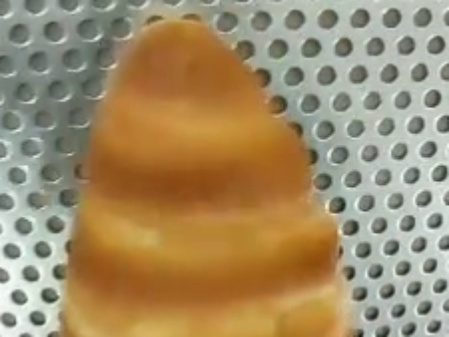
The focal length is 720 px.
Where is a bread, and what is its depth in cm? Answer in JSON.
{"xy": [206, 326], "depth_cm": 14.4}
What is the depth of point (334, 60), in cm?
17.1
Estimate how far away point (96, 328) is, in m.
0.149
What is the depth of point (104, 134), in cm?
14.9
